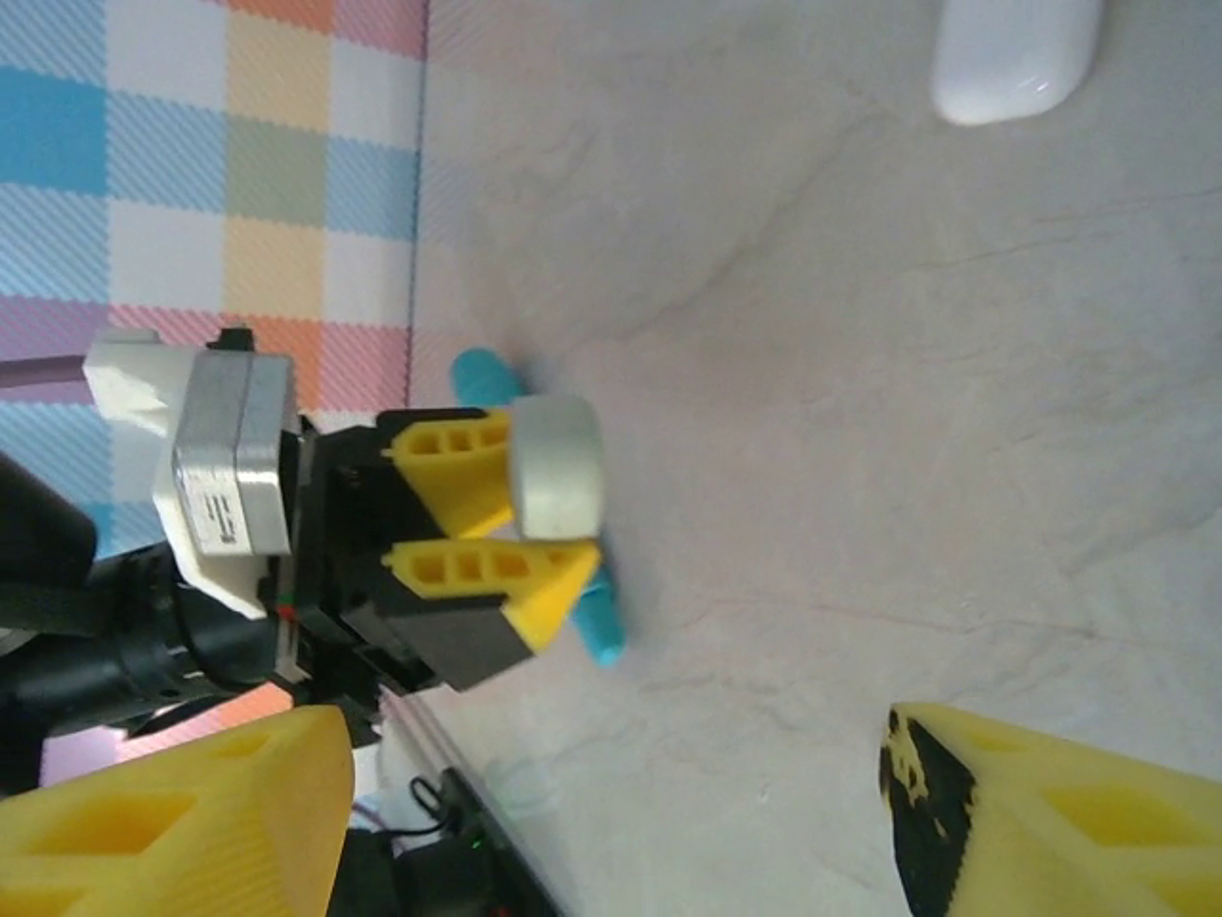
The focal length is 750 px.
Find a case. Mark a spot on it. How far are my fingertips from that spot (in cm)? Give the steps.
Where the fingertips would meet: at (614, 744), depth ~ 9.3 cm
Case: at (554, 463), depth ~ 22.0 cm
Ahead = object depth - fingertip depth = 22.0 - 9.3 = 12.7 cm
Right of the fingertips ~ -1.5 cm
Down from the fingertips ~ -3.4 cm
Straight-line distance = sqrt(ahead**2 + right**2 + down**2) = sqrt(12.7**2 + (-1.5)**2 + (-3.4)**2) = 13.2 cm
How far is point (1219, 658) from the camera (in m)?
0.183
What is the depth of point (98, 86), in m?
0.610
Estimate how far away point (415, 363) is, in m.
0.714
